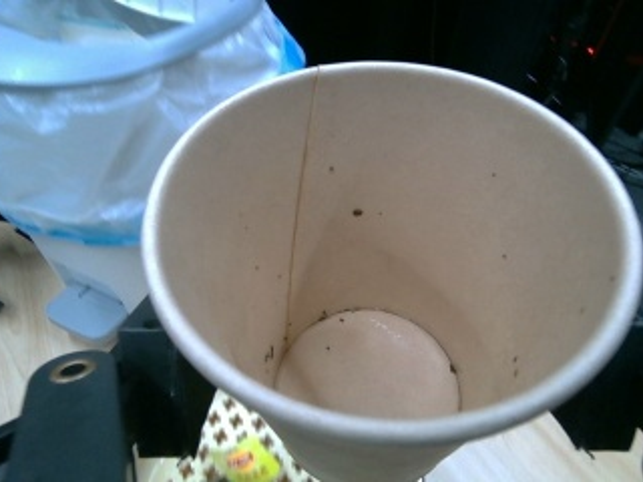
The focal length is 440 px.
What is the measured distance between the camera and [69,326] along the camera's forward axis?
0.361 metres

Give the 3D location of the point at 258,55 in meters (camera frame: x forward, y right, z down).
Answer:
(0.277, -0.040, -0.118)

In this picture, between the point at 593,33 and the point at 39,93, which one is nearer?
the point at 39,93

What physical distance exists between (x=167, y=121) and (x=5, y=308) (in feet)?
0.965

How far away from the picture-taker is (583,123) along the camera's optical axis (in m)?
1.921

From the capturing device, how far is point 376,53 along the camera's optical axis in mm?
1536

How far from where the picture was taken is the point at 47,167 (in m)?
0.238

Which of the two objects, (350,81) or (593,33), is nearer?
(350,81)

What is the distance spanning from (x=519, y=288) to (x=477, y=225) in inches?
0.67

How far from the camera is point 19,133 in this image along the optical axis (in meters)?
0.222

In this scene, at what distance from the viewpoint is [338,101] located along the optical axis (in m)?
0.092

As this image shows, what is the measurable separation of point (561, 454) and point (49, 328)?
17.46 inches

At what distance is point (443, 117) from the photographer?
0.091 metres

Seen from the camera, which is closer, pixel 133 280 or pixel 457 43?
pixel 133 280

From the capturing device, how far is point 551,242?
80 mm

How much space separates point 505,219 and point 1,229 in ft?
1.773

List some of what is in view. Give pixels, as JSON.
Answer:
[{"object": "cup", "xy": [388, 262]}]

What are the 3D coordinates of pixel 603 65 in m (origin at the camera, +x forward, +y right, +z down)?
(1.594, 1.054, -0.657)
